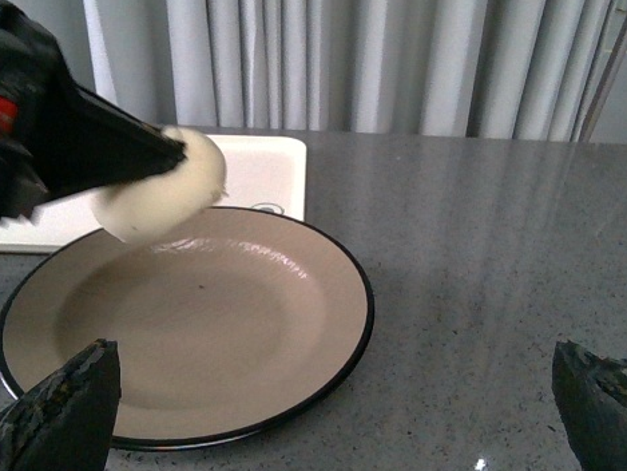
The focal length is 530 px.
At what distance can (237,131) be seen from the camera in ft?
2.323

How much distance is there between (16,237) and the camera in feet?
1.516

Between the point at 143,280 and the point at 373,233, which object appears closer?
the point at 143,280

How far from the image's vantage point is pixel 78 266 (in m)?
0.354

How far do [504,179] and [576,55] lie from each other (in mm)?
194

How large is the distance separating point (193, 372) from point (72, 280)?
10.9 cm

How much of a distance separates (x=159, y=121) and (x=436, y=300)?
517 mm

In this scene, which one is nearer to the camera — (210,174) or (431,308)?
(210,174)

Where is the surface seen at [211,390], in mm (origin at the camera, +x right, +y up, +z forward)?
(-58, -88, 298)

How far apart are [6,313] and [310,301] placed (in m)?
0.185

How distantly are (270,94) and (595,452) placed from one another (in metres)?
0.667

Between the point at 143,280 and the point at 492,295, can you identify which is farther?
the point at 492,295

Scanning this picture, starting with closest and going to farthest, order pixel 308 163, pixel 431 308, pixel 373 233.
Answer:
1. pixel 431 308
2. pixel 373 233
3. pixel 308 163

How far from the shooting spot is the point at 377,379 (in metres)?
0.338

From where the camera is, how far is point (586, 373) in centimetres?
9.2

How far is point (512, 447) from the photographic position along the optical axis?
299mm

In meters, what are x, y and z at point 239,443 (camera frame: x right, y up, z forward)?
(-0.041, -0.115, 0.290)

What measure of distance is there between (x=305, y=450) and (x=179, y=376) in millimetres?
83

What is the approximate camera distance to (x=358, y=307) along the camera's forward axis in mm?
325

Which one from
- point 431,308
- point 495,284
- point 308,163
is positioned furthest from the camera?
point 308,163

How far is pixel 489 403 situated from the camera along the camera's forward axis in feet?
1.069

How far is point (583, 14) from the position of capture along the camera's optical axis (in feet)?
2.080

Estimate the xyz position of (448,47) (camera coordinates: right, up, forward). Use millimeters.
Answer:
(168, 234, 672)
